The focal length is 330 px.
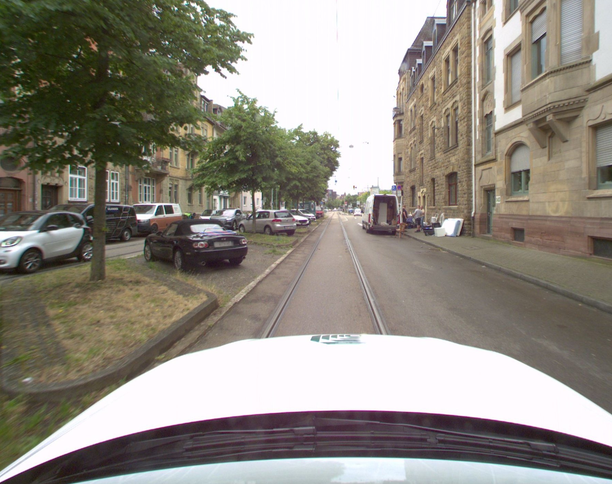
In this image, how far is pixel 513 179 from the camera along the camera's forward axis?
1269 centimetres

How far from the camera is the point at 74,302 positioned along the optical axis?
16.7 ft

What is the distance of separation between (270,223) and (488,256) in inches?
441

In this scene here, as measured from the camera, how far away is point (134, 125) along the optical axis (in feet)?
17.0

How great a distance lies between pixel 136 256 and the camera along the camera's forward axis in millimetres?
11093

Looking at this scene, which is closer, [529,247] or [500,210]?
[529,247]

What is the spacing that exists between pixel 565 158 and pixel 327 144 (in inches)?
1548

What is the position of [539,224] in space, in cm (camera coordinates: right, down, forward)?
(792, -58, 1063)

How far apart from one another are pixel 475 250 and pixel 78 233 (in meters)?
13.2

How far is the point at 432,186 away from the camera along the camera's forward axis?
22867 mm

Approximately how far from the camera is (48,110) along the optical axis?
16.3 feet

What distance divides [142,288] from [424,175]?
895 inches

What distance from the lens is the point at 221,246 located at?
829 cm

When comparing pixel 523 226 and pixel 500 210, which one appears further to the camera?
pixel 500 210

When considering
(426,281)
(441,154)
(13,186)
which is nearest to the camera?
(426,281)

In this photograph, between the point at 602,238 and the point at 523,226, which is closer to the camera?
the point at 602,238

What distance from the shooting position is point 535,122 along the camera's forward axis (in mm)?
9998

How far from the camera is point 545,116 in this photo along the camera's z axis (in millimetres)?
9384

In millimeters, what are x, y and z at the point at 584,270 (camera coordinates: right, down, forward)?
(6697, 674, 7566)

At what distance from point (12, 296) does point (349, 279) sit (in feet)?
18.5

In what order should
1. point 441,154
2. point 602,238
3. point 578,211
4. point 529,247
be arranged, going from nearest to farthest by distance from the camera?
point 602,238
point 578,211
point 529,247
point 441,154

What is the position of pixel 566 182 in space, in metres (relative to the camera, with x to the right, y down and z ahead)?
(7.85, -1.75, 9.25)

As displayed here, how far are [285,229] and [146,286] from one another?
41.6 ft
